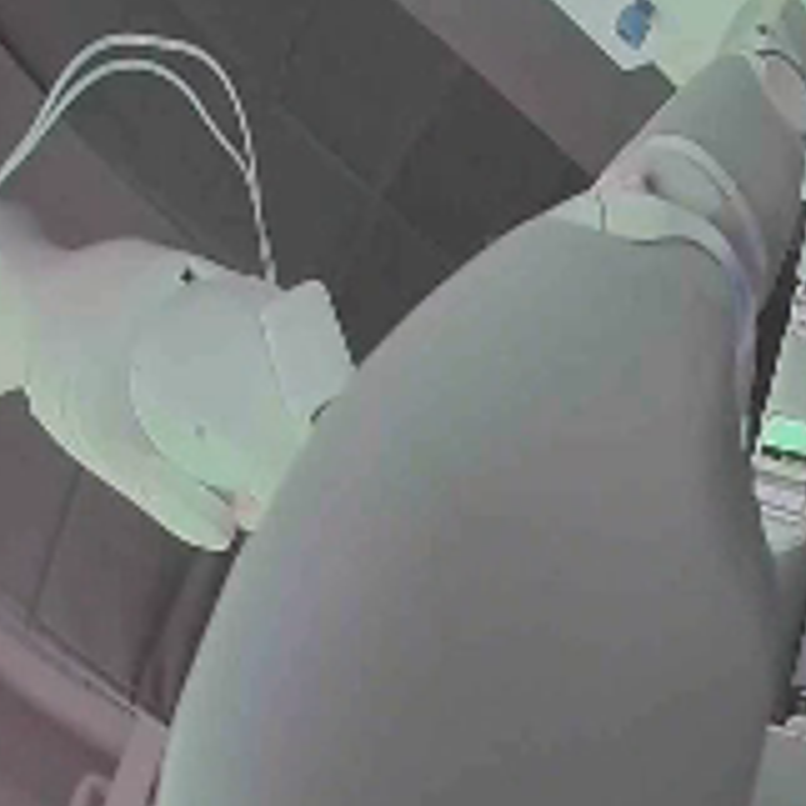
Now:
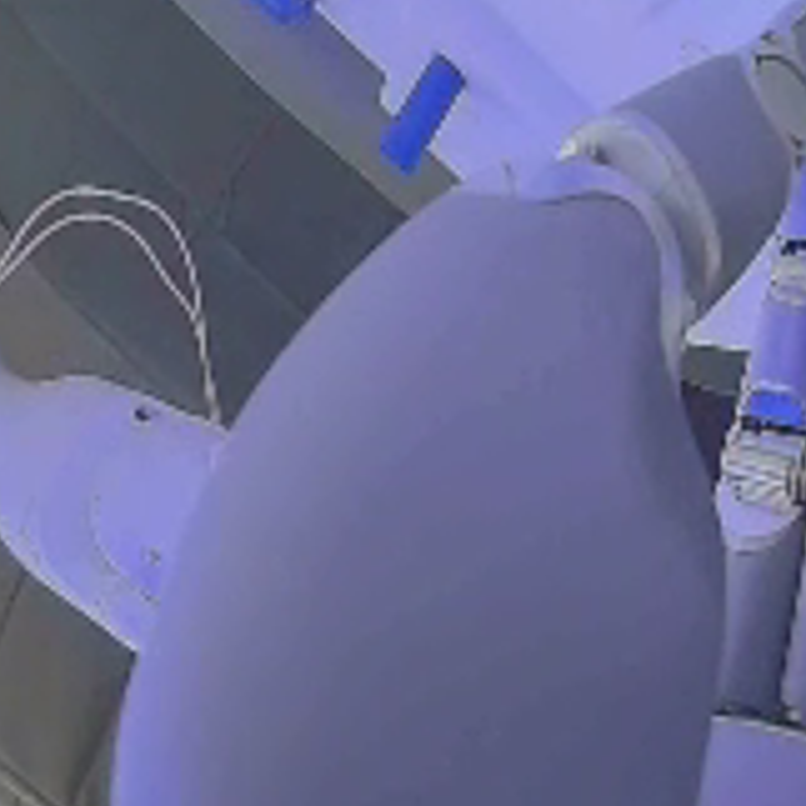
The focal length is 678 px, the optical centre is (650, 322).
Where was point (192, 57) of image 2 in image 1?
out of view
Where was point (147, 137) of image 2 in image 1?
[199, 1]
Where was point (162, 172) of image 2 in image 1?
[216, 36]
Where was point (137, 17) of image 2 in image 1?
out of view
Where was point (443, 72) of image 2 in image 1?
out of view
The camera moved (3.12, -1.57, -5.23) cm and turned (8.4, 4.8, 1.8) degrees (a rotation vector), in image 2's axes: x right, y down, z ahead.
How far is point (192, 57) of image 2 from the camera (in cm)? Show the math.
In image 1: out of view, so can't triangulate
Estimated depth ~ 127.4 cm
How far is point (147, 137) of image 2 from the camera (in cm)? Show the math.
In image 1: (199, 1)
Lens distortion: too large to triangulate
Estimated depth ~ 121.7 cm
